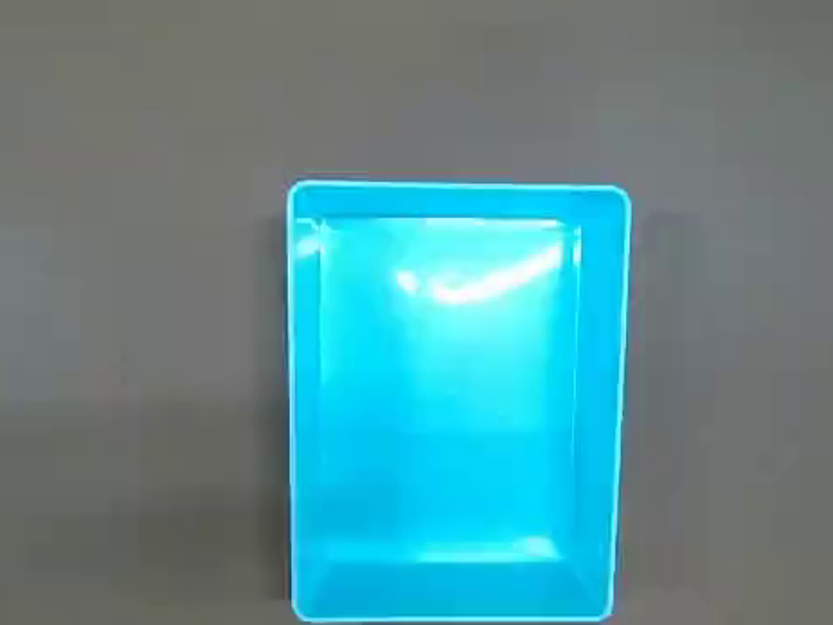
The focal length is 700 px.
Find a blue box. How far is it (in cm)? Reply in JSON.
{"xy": [454, 400], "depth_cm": 59.9}
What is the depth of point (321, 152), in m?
0.571
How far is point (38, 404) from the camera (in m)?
0.586
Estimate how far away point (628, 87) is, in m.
0.570
